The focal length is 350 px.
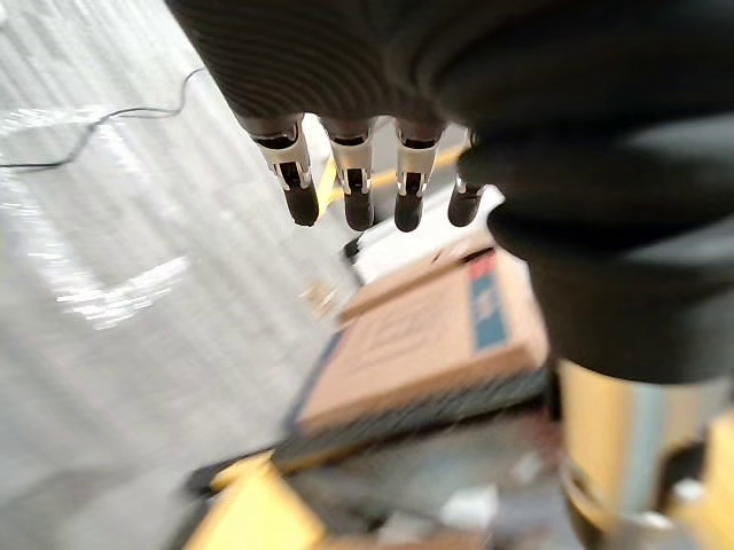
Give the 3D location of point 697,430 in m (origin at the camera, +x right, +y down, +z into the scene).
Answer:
(0.115, 0.052, 0.124)

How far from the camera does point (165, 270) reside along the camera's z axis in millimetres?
716

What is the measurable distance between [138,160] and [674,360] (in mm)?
949

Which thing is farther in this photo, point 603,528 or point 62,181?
point 62,181

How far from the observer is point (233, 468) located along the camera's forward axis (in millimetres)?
515

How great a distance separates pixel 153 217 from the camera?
0.74 meters

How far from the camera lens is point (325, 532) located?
477 mm

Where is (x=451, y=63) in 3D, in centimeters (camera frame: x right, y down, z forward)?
(1.2, -3.7, 5.8)

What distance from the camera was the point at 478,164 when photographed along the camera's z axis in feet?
0.24

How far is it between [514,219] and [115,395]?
0.66 metres

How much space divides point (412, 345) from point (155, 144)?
2.472 feet

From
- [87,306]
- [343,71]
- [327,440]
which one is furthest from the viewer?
[87,306]

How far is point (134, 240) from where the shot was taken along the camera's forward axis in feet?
2.25

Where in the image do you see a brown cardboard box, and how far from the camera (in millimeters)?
(413,345), 733 millimeters

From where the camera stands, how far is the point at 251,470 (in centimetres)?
48.4

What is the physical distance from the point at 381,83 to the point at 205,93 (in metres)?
1.17

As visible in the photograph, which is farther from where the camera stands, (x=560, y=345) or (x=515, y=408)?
(x=515, y=408)

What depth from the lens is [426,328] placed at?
76.8 cm
